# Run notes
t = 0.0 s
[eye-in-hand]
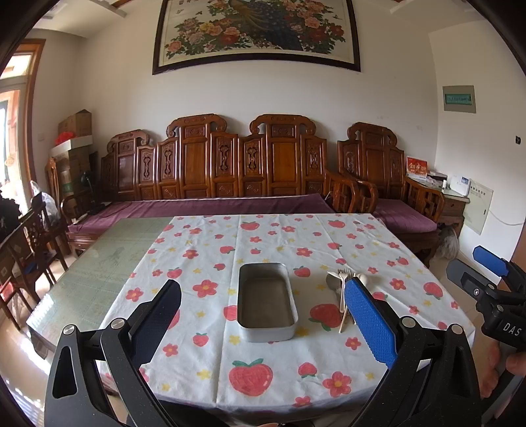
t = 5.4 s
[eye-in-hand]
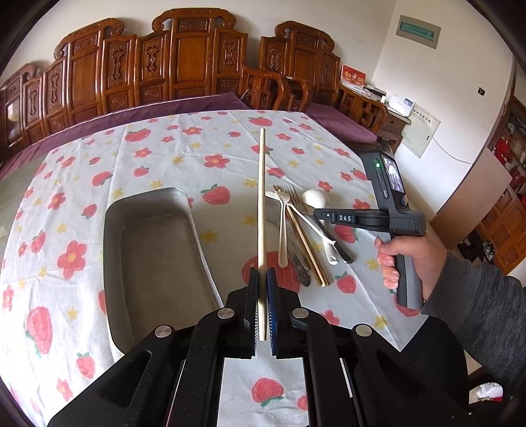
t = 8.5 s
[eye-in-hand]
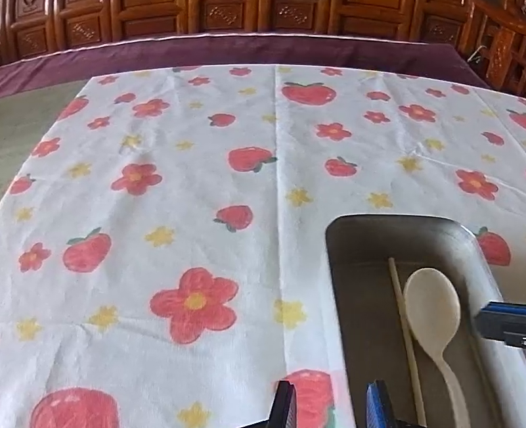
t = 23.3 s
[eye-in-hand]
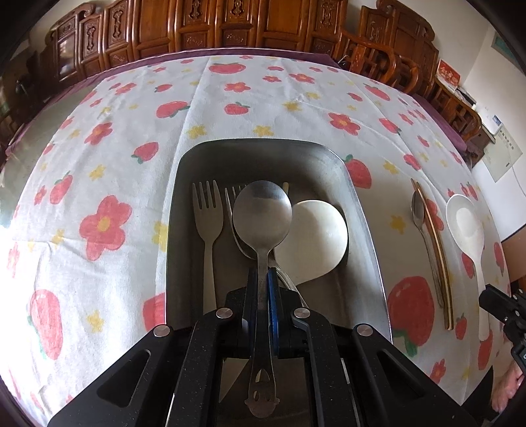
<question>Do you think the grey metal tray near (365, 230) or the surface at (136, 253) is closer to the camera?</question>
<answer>grey metal tray near (365, 230)</answer>
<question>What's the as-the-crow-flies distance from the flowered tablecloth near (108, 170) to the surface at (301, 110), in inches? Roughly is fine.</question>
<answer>11</answer>
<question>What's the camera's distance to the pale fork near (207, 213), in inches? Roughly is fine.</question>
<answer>6</answer>
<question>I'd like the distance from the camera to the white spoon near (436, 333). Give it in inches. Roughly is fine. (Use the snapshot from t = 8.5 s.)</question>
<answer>10</answer>
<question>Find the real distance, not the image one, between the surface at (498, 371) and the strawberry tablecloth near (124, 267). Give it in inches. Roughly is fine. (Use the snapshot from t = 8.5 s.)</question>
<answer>12</answer>
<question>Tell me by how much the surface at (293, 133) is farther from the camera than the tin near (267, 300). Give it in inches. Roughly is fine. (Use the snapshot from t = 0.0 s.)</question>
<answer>39</answer>
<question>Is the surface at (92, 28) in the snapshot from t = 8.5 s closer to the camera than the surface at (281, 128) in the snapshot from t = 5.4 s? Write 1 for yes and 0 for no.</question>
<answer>0</answer>
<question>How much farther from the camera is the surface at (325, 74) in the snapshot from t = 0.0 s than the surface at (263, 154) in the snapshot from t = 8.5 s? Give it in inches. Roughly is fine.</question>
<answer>33</answer>
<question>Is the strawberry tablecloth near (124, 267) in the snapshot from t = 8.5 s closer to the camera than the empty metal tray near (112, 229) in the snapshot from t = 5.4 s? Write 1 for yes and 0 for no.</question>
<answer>0</answer>
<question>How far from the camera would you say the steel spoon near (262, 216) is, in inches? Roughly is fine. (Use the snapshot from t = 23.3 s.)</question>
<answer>6</answer>
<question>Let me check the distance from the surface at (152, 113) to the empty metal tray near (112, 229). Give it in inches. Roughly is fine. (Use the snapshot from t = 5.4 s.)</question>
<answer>35</answer>
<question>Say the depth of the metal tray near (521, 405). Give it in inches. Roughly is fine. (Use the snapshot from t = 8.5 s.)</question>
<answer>8</answer>
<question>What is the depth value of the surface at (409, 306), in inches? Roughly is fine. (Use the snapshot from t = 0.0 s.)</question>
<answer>16</answer>
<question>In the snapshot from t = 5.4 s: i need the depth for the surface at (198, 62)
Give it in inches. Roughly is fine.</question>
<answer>35</answer>
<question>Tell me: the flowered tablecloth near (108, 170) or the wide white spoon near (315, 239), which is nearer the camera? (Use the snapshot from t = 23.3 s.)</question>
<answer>wide white spoon</answer>
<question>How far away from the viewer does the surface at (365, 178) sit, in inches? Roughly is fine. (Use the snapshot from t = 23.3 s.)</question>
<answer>8</answer>
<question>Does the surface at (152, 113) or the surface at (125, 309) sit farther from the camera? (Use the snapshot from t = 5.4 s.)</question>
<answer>surface at (152, 113)</answer>
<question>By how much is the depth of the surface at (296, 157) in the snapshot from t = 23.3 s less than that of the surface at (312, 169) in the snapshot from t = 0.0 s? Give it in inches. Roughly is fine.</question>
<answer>54</answer>
